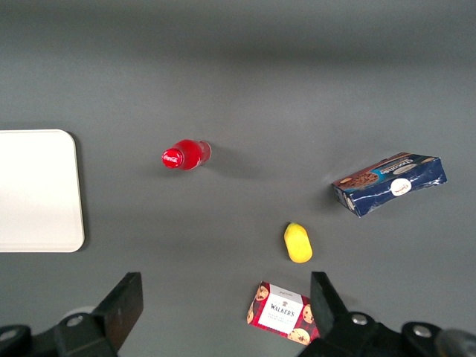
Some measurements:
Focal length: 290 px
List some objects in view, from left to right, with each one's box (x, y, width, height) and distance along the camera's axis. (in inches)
white tray: [0, 129, 84, 123], 24.5 in
red bottle: [162, 139, 49, 31], 17.7 in
red Walkers cookie box: [247, 281, 72, 64], 23.2 in
yellow plastic object: [284, 222, 28, 41], 22.3 in

